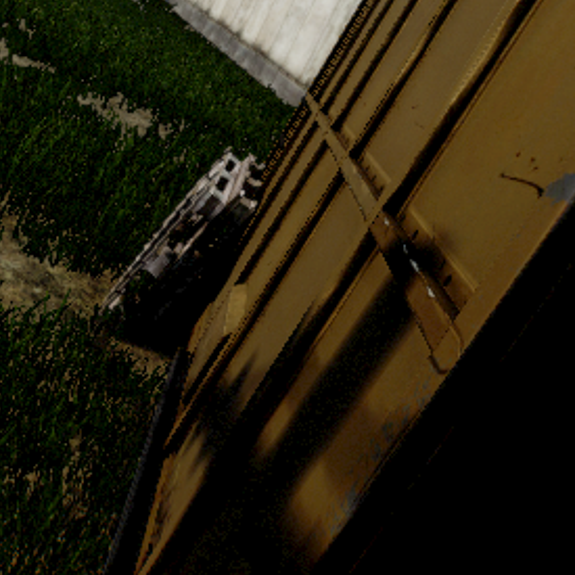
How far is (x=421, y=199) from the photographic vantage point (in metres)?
1.72

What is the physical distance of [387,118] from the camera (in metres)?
2.53

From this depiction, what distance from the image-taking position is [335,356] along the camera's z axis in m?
1.73

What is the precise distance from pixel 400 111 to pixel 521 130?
1.08 m

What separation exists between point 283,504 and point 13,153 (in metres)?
5.22

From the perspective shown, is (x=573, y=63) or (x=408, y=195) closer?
(x=573, y=63)

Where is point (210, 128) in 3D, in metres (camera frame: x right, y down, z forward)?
(-1.33, -2.74, 11.25)

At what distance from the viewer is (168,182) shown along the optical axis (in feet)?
24.8

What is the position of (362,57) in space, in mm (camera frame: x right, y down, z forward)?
(476, -1428, 4051)

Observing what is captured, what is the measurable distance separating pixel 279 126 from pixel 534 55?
1236cm

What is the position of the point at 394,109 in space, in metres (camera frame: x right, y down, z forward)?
(0.40, -0.67, 2.51)

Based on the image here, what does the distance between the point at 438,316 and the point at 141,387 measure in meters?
3.40

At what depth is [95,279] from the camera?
5317 millimetres

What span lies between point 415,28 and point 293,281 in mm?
1316

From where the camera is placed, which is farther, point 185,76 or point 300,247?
point 185,76

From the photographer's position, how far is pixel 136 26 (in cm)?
1734

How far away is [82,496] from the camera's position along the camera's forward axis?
3504mm

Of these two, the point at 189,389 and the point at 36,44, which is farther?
the point at 36,44

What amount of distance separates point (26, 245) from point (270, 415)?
357 cm

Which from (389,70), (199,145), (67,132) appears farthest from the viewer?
(199,145)

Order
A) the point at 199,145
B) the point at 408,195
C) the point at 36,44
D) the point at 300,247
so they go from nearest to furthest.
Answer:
1. the point at 408,195
2. the point at 300,247
3. the point at 199,145
4. the point at 36,44

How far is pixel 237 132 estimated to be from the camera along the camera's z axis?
11.3 metres

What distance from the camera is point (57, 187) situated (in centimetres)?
580
